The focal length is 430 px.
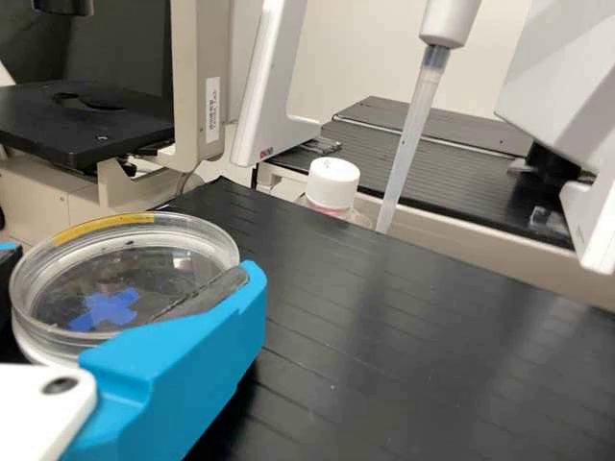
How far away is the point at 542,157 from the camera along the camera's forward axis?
1.506 feet

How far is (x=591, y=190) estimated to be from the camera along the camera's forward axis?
1.014 ft

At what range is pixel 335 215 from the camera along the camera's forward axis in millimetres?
316

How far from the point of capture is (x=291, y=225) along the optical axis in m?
0.275

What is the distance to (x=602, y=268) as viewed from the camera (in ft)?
0.900

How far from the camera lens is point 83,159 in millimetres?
315

